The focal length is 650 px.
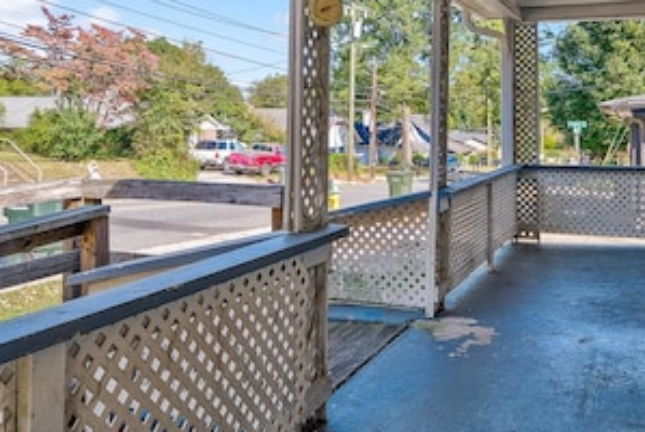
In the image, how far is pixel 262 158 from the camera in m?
27.8

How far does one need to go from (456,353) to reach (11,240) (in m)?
2.61

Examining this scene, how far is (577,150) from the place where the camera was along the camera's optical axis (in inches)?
920

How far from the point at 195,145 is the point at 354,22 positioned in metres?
11.1

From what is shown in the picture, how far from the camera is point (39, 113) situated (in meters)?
26.1

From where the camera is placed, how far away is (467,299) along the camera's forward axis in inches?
215

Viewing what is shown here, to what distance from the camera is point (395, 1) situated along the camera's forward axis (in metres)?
27.4

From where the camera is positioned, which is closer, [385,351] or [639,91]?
[385,351]

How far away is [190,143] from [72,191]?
23.1m

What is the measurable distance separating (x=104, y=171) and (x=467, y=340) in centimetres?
1886

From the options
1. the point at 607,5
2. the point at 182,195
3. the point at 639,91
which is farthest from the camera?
the point at 639,91

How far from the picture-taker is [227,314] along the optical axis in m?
2.51

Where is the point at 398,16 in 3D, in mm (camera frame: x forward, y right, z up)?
(27781, 3357, 8827)

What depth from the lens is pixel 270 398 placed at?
2819 millimetres

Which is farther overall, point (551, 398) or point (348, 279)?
point (348, 279)

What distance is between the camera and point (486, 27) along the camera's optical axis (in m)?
7.45

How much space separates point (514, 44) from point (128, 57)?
2147 centimetres

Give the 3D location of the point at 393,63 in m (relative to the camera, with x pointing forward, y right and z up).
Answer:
(28.59, 3.24, 6.88)

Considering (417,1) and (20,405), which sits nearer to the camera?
(20,405)

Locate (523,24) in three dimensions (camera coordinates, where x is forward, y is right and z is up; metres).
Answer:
(7.49, 2.43, 2.30)

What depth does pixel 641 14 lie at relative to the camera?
23.4ft

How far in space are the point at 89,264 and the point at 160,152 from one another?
70.8 feet

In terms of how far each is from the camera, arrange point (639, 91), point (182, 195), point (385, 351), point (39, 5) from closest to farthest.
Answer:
point (385, 351) < point (182, 195) < point (639, 91) < point (39, 5)
